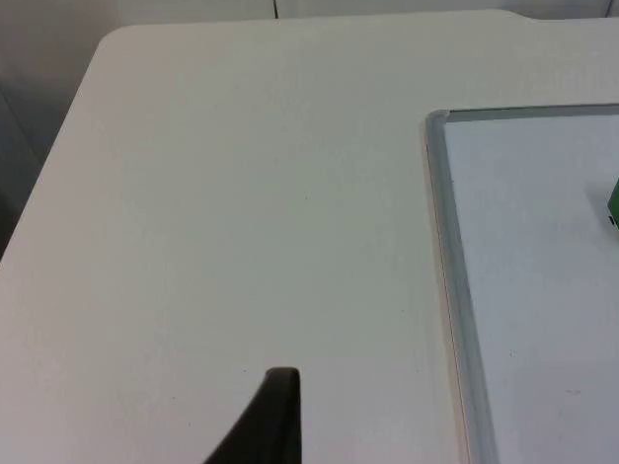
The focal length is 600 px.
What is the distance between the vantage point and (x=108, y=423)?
406 mm

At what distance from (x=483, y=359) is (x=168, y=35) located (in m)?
0.531

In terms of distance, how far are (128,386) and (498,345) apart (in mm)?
259

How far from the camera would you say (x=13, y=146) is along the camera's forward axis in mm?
909

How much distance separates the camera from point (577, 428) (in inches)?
14.96

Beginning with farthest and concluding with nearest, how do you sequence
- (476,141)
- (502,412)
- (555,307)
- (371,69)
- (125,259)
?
(371,69) > (476,141) > (125,259) > (555,307) > (502,412)

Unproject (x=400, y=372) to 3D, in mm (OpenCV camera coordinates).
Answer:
(63, 97, 416)

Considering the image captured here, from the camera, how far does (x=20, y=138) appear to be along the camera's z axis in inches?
35.39

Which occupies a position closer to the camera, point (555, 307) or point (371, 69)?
point (555, 307)

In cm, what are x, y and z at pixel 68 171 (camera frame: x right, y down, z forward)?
(-22.6, -5.7, 57.7)

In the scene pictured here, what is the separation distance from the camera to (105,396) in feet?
1.376

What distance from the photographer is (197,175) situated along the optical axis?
56.3 centimetres

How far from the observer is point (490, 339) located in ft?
1.400

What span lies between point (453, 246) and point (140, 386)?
25.9 cm

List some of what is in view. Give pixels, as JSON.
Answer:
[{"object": "green cube", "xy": [618, 203]}]

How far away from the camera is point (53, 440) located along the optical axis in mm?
400

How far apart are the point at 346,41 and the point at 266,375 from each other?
424 mm

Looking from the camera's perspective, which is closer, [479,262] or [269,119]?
[479,262]
